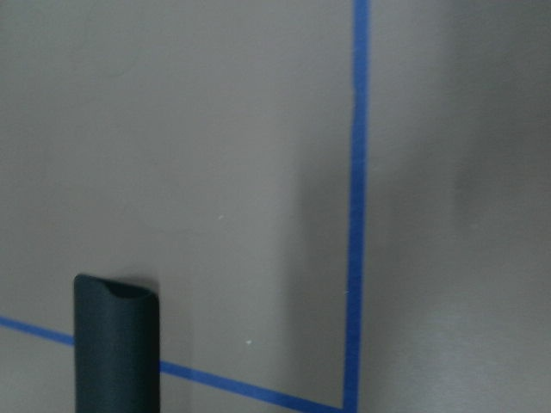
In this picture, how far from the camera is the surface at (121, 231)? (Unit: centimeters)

33.2 cm

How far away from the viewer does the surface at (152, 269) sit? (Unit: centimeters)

32.2 cm

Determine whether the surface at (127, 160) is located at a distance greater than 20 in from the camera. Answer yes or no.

no

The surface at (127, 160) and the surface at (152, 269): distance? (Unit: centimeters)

9.1 cm

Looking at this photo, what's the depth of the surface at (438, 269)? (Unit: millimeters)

240 mm

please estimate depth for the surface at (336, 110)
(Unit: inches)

10.1 in

